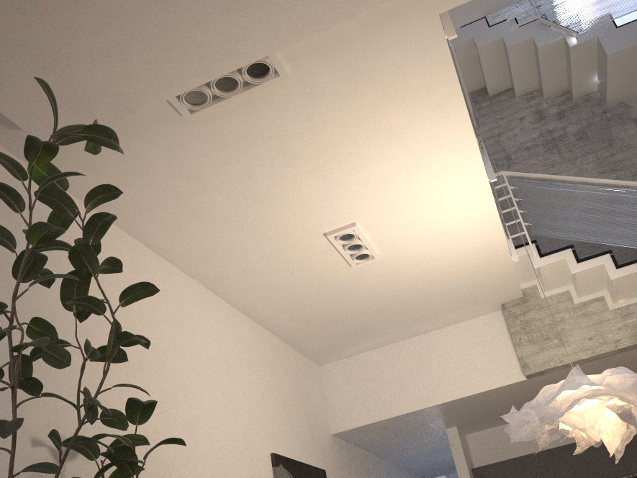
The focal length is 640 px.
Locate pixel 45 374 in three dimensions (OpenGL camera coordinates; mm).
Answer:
(-1423, -709, -3351)

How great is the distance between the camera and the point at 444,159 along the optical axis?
4.45m

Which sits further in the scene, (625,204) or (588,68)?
(588,68)

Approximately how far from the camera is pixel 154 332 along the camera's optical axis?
4.46 meters

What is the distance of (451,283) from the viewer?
20.3 ft

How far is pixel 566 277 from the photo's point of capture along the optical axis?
21.2ft

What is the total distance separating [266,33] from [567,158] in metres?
5.21

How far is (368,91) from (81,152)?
172cm

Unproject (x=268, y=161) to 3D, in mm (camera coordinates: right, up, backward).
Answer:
(-321, 500, -4161)

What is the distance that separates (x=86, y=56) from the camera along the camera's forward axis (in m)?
3.08

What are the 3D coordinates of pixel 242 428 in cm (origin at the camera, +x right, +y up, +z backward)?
(-62, -155, -519)

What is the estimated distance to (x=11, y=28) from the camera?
2.89 meters

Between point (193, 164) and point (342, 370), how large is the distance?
13.3 feet

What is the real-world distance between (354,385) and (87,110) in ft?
15.9

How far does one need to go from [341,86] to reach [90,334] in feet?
6.80

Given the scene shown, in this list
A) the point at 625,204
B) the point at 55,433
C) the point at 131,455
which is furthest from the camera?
the point at 625,204

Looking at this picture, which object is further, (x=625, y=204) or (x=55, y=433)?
(x=625, y=204)

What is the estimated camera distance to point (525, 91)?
7.86 meters

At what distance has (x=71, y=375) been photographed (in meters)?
3.53

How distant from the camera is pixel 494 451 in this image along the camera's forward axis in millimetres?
8147

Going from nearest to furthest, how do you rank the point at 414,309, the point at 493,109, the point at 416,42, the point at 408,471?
1. the point at 416,42
2. the point at 414,309
3. the point at 493,109
4. the point at 408,471

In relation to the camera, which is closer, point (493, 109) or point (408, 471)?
point (493, 109)

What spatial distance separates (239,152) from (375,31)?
1.16 metres
